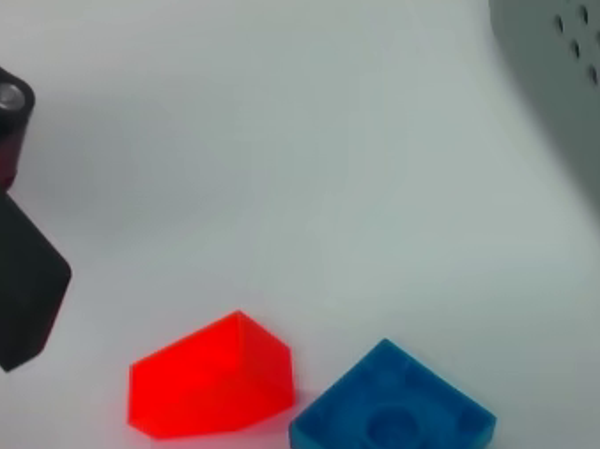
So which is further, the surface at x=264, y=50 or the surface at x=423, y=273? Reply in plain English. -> Of the surface at x=264, y=50 and the surface at x=423, y=273, the one with the larger depth is the surface at x=264, y=50.
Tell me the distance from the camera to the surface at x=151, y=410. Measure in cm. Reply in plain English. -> From the lens, the surface at x=151, y=410 is about 23.3 cm away.
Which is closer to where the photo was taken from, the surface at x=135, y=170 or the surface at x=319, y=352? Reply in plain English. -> Between the surface at x=135, y=170 and the surface at x=319, y=352, the one that comes first in depth is the surface at x=319, y=352.
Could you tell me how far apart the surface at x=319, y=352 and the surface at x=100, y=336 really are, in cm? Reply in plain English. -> The real-world distance between the surface at x=319, y=352 and the surface at x=100, y=336 is approximately 5.3 cm.
